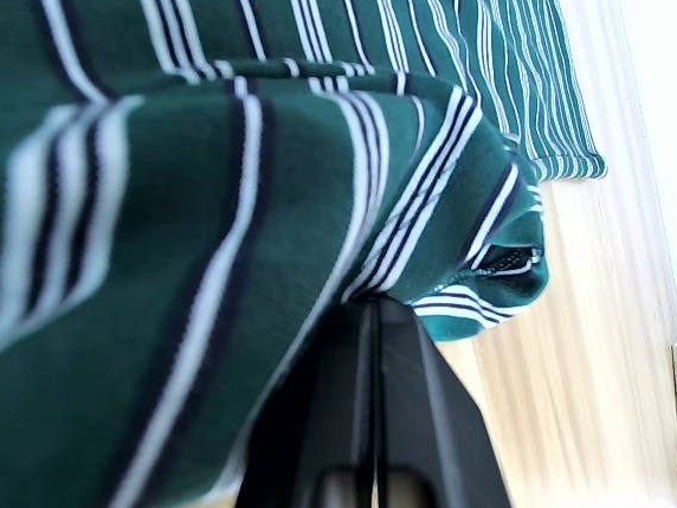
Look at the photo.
Q: How far into the scene is pixel 149,296, counting from the camera?
A: 2.7 in.
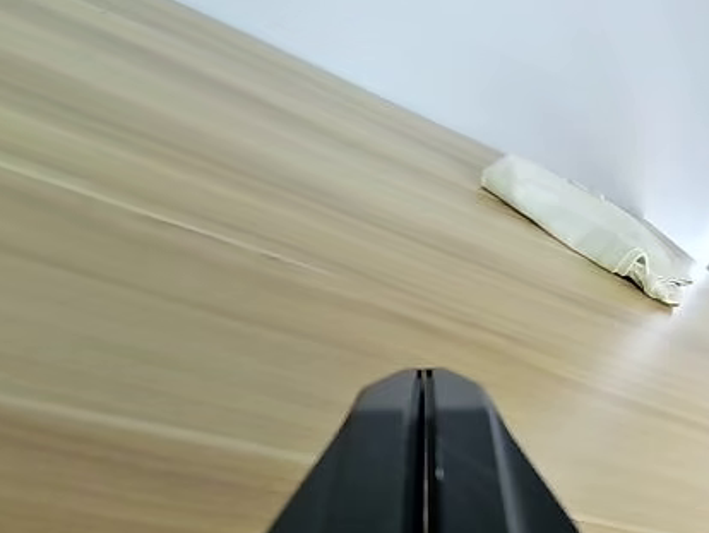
Q: How far into the scene is pixel 357,292, counting from the camera?
A: 10.0 in.
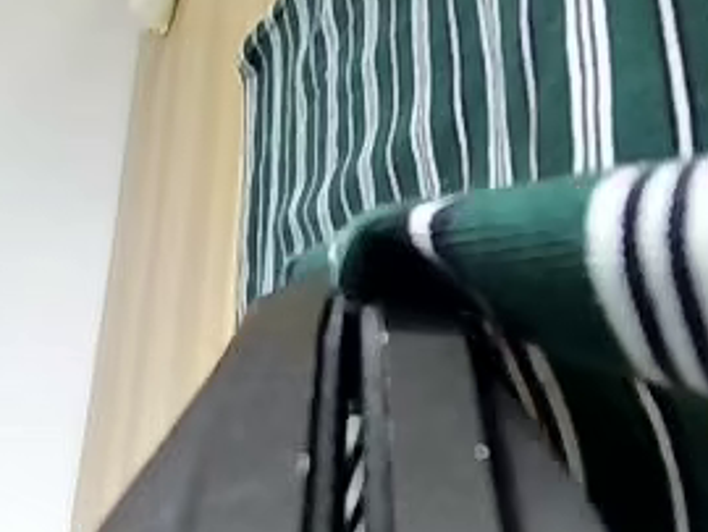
Q: How far into the scene is pixel 651,436, counting from the camera?
A: 3.3 in.
